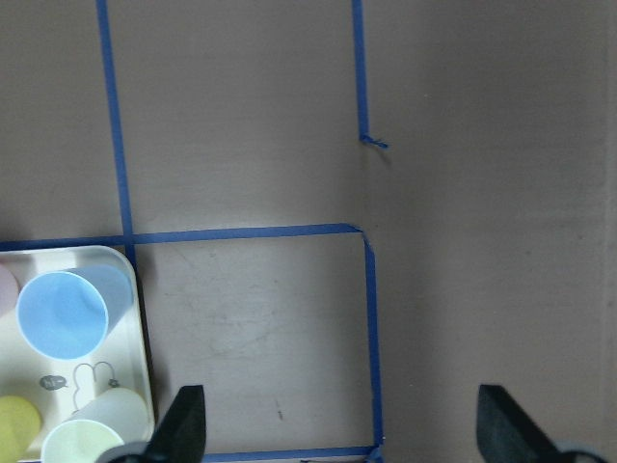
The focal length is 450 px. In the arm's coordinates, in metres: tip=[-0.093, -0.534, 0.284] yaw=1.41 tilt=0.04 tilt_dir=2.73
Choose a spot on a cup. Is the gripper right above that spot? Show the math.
Cup: at (69, 309)
Where the gripper would land: (322, 268)
Gap right in the image: about -0.246 m
Gap up in the image: about -0.031 m
Image right, in the arm's axes = (cos(yaw), sin(yaw)) = (cos(1.41), sin(1.41)) = (0.160, 0.987)
Image up, in the arm's axes = (-sin(yaw), cos(yaw)) = (-0.987, 0.160)
Move = gap right * image right + gap up * image up = -0.246 * (0.160, 0.987) + (-0.031) * (-0.987, 0.160) = (-0.009, -0.248) m
Goal = tip + move = (-0.093, -0.534) + (-0.009, -0.248) = (-0.102, -0.782) m
Length of the move = sqrt((-0.009)^2 + (-0.248)^2) = 0.248 m
Lined up (within 0.02 m)? 0.248 >= 0.02, so no
